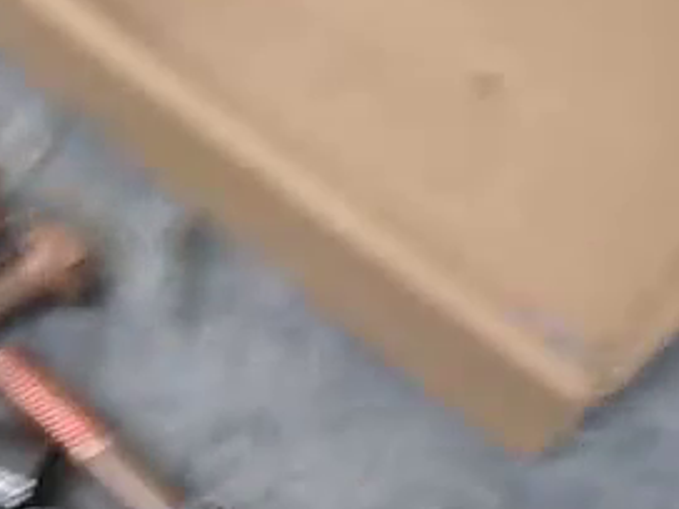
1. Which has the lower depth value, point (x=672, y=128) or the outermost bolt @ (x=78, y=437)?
The outermost bolt @ (x=78, y=437).
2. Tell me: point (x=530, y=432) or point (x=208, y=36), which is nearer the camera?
Point (x=530, y=432).
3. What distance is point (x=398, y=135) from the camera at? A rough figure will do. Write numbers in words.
Twenty-five centimetres.
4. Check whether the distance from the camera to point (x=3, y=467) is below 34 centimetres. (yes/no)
Yes.
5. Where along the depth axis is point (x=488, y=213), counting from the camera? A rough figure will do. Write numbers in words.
Twenty-five centimetres.
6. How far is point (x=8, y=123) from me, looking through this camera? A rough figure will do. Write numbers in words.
Twenty-five centimetres.
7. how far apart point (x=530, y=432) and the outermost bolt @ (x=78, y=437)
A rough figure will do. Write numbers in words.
Eight centimetres.
